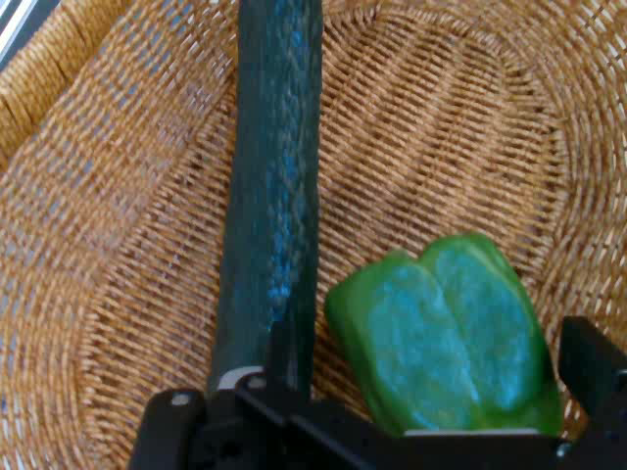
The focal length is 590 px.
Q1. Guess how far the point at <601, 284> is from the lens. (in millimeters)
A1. 247 mm

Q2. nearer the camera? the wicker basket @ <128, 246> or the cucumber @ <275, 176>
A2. the cucumber

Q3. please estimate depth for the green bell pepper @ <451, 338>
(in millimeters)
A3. 191 mm

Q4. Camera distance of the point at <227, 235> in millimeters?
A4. 239 mm

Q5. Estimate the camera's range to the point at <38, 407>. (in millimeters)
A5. 256 mm

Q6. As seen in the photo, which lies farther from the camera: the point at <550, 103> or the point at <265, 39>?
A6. the point at <550, 103>

